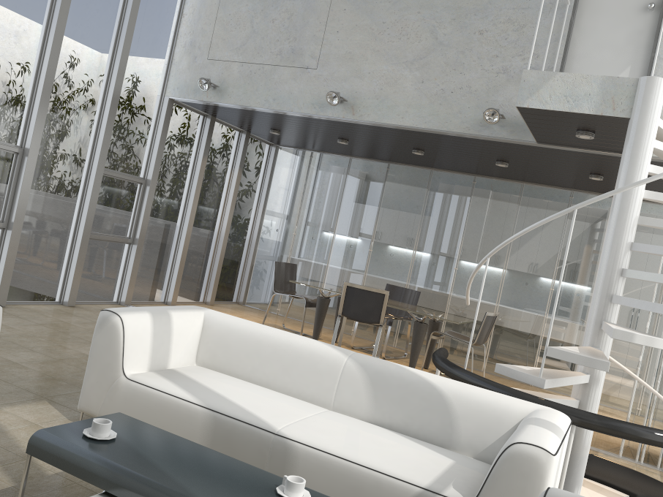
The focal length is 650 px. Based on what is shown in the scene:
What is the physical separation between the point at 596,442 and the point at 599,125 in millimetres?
3048

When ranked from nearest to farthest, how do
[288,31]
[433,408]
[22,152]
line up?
[433,408] → [22,152] → [288,31]

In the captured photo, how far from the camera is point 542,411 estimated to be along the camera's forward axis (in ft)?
11.3

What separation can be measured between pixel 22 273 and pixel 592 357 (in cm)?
569

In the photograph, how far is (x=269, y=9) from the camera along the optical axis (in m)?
7.63

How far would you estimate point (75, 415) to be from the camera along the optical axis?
395cm

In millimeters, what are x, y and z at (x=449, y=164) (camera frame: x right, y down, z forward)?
(1609, -1141, 8805)

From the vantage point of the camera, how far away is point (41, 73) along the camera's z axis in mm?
6531

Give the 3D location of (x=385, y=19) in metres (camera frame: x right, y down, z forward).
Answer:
(0.58, -2.49, 7.00)

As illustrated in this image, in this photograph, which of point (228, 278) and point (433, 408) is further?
point (228, 278)

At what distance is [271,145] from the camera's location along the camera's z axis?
1067 cm

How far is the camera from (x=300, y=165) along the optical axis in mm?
10426

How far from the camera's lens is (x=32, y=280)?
7.01 meters

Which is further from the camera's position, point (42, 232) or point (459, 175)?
point (459, 175)

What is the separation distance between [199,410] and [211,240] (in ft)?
21.3

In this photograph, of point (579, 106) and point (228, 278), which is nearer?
point (579, 106)

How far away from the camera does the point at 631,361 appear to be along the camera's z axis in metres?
8.22

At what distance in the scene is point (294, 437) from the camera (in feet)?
10.6

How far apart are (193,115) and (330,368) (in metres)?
5.82

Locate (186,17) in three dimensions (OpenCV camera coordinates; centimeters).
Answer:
(-183, -292, 814)

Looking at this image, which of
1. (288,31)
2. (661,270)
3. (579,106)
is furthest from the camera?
(288,31)

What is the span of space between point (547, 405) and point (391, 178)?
626 cm

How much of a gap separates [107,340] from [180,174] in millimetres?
5382
